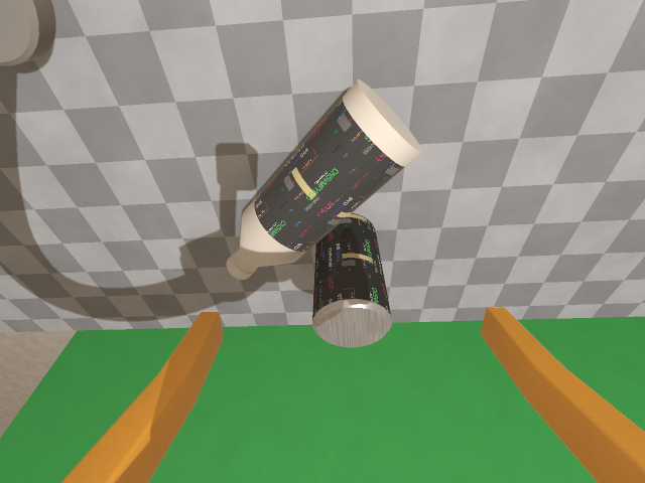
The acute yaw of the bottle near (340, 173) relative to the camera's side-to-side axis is 49°.
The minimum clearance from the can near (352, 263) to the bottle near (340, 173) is 0.3 inches.
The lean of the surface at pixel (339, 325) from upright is 90°.
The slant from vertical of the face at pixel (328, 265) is 0°.
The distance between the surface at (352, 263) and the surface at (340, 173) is 3.2 inches.
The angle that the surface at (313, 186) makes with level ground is 26°.
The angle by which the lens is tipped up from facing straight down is 41°.
